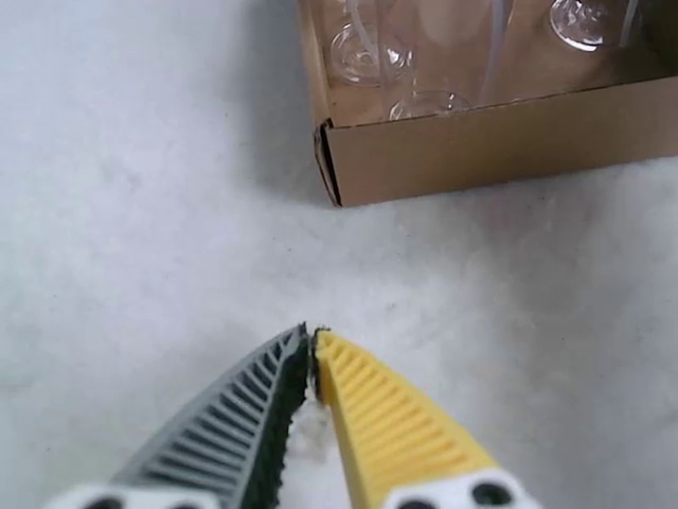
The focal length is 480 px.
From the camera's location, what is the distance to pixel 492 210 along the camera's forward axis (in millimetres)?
193

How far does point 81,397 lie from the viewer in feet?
0.59

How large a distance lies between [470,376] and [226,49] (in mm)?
198

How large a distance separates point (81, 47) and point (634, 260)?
0.951ft

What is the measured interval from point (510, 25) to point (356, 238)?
138mm

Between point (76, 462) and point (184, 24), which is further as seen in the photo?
point (184, 24)

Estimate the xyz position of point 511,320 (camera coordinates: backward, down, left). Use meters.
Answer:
(-0.175, 0.024, -0.062)

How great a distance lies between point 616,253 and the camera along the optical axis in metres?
0.18

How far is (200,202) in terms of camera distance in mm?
211

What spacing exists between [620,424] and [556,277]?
53 millimetres

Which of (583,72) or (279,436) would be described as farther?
(583,72)

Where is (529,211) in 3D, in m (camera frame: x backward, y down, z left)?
(-0.190, -0.018, -0.075)

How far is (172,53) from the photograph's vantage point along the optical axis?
9.88 inches

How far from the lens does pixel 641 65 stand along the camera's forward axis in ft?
0.73

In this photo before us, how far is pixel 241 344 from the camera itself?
182mm

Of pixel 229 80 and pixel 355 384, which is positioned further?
pixel 229 80

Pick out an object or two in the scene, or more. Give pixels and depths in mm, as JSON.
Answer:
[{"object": "white table", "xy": [127, 212], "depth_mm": 213}]

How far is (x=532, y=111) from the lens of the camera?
0.15 m
